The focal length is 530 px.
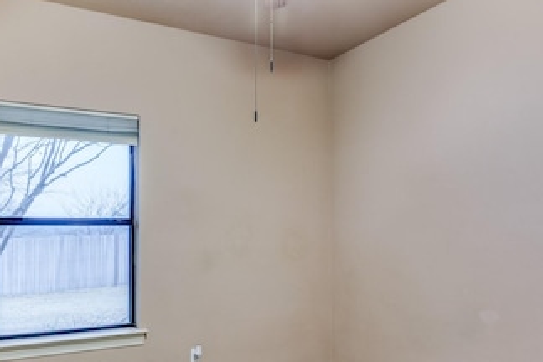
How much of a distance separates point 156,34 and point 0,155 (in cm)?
130

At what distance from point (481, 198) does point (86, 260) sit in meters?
2.53

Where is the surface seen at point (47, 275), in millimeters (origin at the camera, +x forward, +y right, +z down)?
(3336, -1423, 610)

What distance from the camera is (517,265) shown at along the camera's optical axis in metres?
2.93

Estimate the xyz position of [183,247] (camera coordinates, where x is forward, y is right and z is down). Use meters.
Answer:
(3.72, -0.62, 0.48)

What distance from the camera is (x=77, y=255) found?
11.3 feet

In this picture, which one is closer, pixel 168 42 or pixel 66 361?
pixel 66 361

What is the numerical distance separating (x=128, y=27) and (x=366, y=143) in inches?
73.8

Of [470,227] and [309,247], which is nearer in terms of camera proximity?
[470,227]

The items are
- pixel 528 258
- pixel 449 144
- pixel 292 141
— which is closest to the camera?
pixel 528 258

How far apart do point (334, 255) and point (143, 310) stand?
1.63 m

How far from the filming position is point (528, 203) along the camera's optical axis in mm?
2912

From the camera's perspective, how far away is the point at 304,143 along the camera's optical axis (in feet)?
14.2

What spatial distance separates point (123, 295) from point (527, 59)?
288cm

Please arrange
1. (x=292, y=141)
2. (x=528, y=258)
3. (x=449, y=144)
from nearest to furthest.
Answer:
(x=528, y=258)
(x=449, y=144)
(x=292, y=141)

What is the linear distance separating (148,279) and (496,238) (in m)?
2.23

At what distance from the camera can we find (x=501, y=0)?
3158mm

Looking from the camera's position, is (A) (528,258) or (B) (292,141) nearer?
(A) (528,258)

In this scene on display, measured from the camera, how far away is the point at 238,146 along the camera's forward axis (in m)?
4.02

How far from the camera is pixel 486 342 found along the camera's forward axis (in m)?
3.05

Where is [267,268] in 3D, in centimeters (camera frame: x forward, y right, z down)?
(405, -3, 69)

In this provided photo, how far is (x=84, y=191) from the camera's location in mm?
3498

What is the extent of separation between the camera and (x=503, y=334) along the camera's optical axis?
2.96 m
